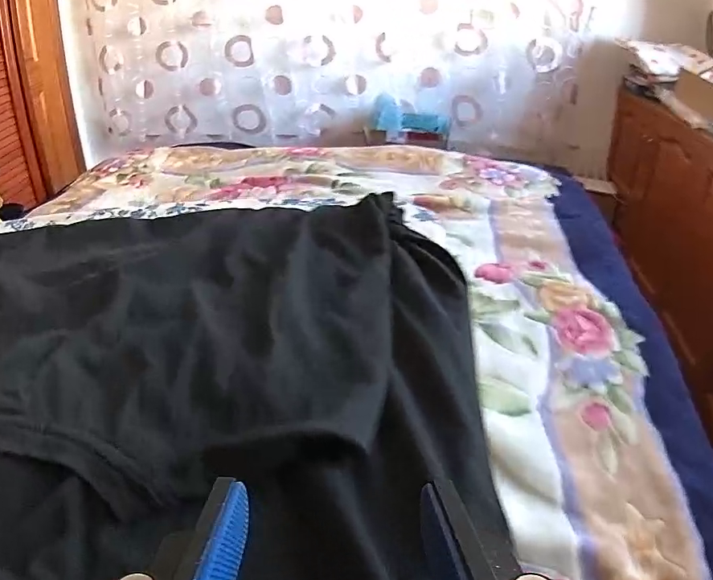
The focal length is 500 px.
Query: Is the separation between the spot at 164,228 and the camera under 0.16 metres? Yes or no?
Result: No
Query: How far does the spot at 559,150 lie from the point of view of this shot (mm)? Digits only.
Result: 1772
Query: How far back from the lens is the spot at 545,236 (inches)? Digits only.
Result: 38.5
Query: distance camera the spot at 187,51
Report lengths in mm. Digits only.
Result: 1781
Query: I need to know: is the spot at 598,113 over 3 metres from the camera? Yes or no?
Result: No
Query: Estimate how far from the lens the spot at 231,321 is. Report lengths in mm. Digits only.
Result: 250
